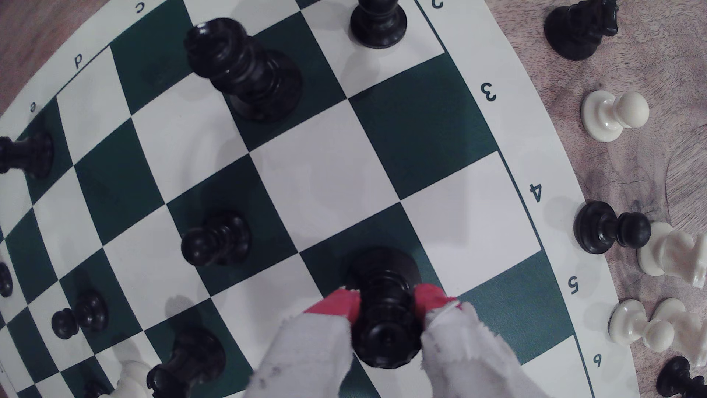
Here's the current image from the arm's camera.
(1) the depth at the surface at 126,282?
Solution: 150 mm
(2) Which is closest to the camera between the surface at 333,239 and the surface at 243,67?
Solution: the surface at 243,67
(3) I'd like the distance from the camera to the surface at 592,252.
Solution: 142 mm
